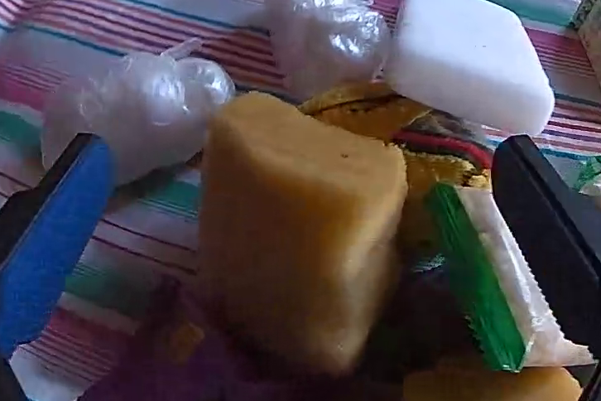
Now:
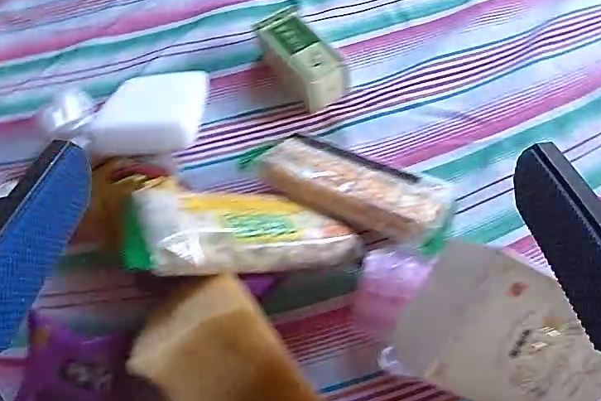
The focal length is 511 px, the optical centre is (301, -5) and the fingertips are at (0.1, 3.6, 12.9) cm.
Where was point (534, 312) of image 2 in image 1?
out of view
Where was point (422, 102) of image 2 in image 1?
out of view
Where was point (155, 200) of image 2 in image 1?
[504, 225]
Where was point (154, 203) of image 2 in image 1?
[502, 229]
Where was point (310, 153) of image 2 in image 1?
out of view
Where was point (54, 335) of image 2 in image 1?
[203, 346]
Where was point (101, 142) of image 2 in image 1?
[406, 76]
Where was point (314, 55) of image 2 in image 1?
out of view
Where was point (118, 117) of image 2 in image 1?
[441, 43]
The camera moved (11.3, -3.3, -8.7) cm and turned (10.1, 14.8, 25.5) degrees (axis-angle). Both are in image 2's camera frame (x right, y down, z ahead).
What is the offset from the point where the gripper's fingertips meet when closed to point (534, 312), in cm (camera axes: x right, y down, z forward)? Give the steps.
Same point in image 1: out of view, so can't triangulate
Depth ≈ 13.0 cm
Right of the camera ≈ 7.6 cm
Down from the camera ≈ 10.3 cm
Offset = (right, down, depth) - fingertips = (7.6, 10.3, 13.0) - (0.1, 3.6, 12.9) = (7.5, 6.7, 0.1) cm
Is that point where the fingertips would close? no
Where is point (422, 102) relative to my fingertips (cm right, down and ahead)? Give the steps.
Same point in image 1: out of view, so can't triangulate
Depth ≈ 31.7 cm
Right of the camera ≈ 7.8 cm
Down from the camera ≈ 6.8 cm
Offset = (right, down, depth) - fingertips = (7.8, 6.8, 31.7) - (0.1, 3.6, 12.9) = (7.7, 3.2, 18.8) cm
Is that point where the fingertips would close? no
